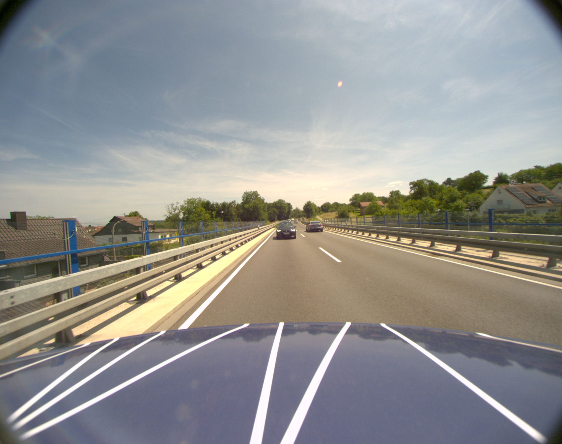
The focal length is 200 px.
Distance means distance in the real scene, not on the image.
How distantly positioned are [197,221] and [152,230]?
81.9ft

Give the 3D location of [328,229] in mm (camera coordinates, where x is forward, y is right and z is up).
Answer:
(27699, 6498, -801)

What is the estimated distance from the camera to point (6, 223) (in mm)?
16854

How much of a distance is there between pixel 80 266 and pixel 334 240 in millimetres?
23082

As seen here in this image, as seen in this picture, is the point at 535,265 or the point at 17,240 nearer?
the point at 535,265

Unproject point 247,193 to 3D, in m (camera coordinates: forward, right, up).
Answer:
(66.50, -11.75, 10.47)

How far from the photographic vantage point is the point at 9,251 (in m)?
15.2

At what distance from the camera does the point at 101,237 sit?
50.7 meters

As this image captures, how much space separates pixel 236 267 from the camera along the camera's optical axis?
749 cm

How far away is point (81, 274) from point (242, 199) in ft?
183

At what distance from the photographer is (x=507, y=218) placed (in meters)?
37.8

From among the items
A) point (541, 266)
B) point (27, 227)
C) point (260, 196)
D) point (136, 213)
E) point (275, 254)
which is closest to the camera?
point (541, 266)

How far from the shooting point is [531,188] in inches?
1684

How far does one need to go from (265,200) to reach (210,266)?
202 ft

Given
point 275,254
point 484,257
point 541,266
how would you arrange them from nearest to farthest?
1. point 541,266
2. point 484,257
3. point 275,254

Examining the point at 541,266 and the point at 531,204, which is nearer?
the point at 541,266

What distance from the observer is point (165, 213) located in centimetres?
7879

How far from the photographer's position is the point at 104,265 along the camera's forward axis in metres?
19.9

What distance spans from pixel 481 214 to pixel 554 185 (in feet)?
58.6

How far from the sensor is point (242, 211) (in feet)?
210

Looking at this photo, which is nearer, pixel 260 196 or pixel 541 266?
pixel 541 266

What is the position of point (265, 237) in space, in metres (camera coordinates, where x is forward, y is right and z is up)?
(20.27, -1.72, -1.39)

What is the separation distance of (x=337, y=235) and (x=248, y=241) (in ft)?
29.4
